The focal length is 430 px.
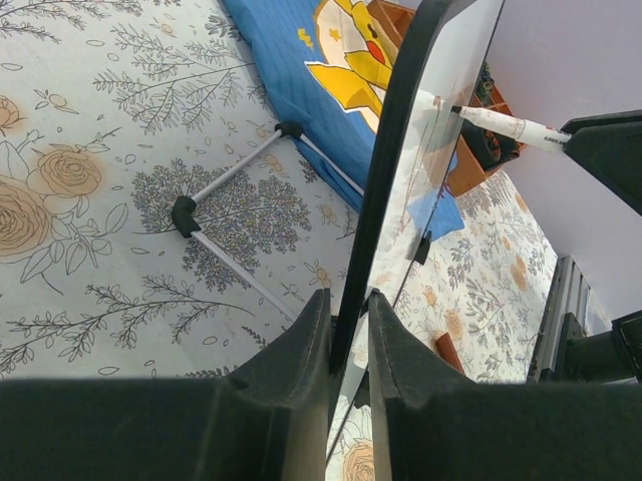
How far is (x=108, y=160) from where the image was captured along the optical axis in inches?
9.60

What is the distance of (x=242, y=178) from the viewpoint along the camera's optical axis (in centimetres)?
30.5

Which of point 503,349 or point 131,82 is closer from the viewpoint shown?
point 131,82

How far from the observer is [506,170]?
0.823 meters

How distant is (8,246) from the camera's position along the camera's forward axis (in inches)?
7.66

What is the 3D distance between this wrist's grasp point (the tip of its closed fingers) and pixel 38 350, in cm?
13.3

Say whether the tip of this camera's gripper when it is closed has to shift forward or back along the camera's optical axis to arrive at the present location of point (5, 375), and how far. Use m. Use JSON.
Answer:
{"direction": "forward", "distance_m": 0.025}

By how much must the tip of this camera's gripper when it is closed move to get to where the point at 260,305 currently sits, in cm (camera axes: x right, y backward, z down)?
(-4.7, -11.9, 1.9)

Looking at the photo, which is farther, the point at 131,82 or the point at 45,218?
the point at 131,82

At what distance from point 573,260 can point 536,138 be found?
745mm

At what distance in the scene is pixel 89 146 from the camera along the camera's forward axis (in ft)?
0.789

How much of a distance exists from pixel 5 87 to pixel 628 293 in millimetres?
945

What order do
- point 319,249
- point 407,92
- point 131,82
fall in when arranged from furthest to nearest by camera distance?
1. point 319,249
2. point 131,82
3. point 407,92

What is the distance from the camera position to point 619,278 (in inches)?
30.55

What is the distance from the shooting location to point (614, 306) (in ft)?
2.614

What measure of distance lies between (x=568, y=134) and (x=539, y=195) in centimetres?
69.8

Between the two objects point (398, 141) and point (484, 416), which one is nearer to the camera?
point (484, 416)

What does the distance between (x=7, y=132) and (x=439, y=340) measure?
327 millimetres

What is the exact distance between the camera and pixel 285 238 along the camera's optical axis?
0.307 metres

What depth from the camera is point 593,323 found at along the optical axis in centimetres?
71.5

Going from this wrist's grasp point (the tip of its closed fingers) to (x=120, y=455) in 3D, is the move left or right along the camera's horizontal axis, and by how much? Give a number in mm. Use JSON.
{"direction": "left", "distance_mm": 25}

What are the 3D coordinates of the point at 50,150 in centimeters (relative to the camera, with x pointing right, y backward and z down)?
(-13.4, -22.5, -4.5)

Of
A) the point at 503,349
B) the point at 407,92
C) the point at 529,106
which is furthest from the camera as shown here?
the point at 529,106

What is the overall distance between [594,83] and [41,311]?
83.1cm

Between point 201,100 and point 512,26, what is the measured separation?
66.1 centimetres

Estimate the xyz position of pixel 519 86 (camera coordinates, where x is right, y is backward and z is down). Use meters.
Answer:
(0.363, -0.761, -0.283)

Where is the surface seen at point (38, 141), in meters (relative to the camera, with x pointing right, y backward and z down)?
(-0.138, -0.223, -0.049)
